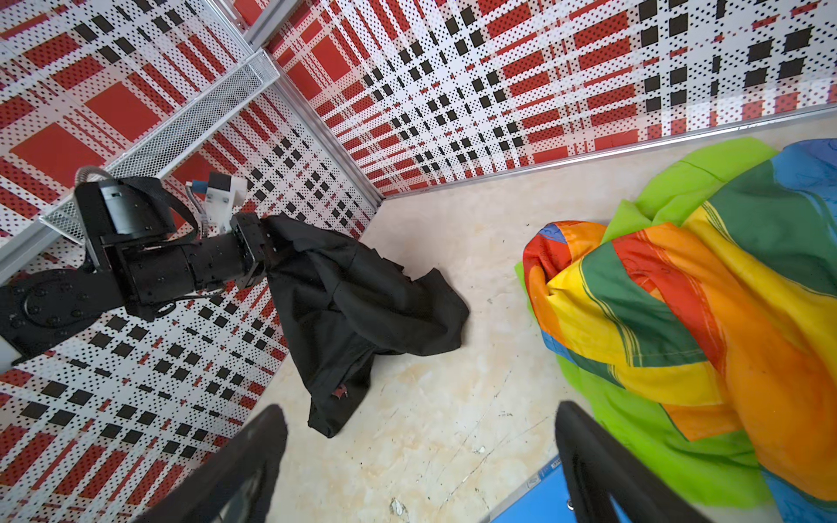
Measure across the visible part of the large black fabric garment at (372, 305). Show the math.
True size ≈ 25.3 cm
Opposite edges: (283, 331), (448, 284)
Size in the image = √((448 − 283)² + (331 − 284)²) = 172 px
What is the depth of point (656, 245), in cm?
21.7
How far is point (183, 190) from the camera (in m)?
0.58
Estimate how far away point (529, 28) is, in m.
0.45
